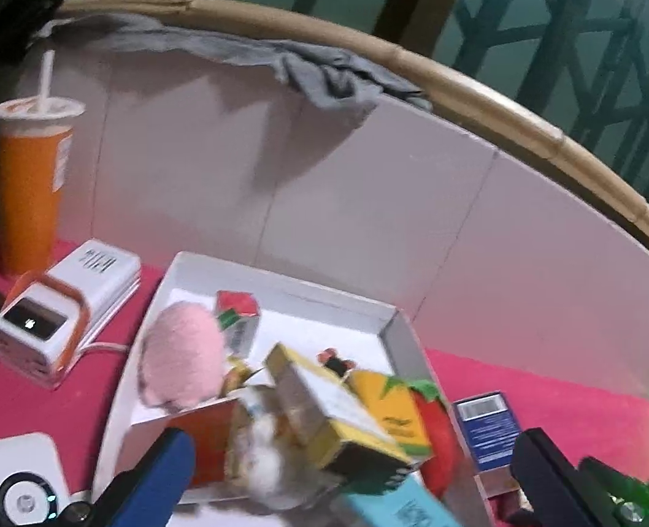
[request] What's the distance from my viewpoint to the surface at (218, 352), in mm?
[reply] about 242 millimetres
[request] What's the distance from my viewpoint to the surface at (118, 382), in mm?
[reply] about 243 millimetres
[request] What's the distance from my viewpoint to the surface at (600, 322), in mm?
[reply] about 437 millimetres
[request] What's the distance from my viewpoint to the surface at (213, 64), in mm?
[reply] about 301 millimetres
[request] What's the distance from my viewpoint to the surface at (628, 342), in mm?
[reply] about 457 millimetres
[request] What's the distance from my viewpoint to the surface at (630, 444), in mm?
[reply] about 375 millimetres
